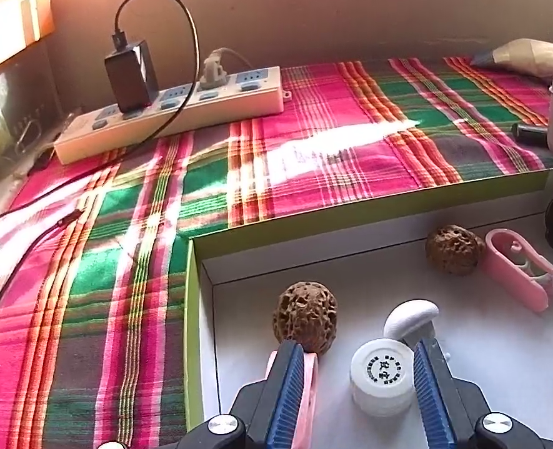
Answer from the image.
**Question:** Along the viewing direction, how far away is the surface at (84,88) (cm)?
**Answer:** 51.7 cm.

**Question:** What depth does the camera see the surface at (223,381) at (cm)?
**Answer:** 16.0 cm.

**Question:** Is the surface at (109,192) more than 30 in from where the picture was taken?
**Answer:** No.

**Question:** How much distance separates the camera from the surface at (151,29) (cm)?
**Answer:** 48.2 cm.

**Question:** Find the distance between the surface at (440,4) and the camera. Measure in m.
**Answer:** 0.449 m.

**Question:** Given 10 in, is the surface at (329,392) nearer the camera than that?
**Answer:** Yes.

